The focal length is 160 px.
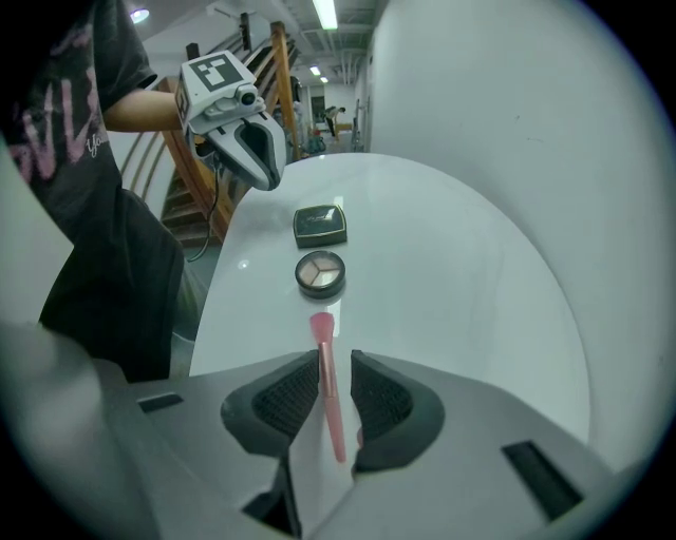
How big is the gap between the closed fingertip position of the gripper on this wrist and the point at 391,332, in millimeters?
59

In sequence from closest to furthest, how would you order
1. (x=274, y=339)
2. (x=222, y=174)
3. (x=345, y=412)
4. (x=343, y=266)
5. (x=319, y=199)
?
(x=345, y=412) → (x=274, y=339) → (x=343, y=266) → (x=319, y=199) → (x=222, y=174)

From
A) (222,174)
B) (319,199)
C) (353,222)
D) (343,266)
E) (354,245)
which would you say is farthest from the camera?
(222,174)

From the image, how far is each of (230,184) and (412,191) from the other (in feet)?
4.369

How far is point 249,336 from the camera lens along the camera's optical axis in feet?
0.430

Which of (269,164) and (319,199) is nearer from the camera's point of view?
(269,164)

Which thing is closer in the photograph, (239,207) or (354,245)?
(354,245)

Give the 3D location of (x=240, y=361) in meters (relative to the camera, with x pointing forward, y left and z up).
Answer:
(0.118, 0.086, -0.078)

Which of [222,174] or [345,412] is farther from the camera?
[222,174]

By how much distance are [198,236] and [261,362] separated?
159.5 centimetres

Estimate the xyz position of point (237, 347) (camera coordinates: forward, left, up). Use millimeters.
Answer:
(125, 92, -69)

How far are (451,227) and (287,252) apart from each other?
244 millimetres

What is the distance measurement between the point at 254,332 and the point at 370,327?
0.350 feet

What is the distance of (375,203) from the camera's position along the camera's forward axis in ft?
0.824

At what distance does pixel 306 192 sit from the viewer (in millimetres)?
283

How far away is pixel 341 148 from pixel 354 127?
88.8cm

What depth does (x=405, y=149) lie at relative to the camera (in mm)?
885

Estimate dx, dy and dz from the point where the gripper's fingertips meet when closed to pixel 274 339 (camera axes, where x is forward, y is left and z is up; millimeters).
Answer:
(24, 49, -6)

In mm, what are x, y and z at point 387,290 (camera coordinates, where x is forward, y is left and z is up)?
(156, -50, -18)

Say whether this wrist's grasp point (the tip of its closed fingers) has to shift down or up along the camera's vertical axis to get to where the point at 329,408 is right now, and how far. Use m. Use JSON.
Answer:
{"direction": "down", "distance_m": 0.047}

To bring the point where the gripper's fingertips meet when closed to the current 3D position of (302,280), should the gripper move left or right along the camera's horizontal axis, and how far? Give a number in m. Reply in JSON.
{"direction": "left", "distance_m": 0.026}

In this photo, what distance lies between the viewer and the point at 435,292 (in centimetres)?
15.1

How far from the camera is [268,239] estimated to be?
0.207m

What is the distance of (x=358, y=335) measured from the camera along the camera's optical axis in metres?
0.131

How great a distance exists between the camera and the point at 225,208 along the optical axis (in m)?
0.926

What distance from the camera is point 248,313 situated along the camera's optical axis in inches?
5.70

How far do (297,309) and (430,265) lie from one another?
0.511ft
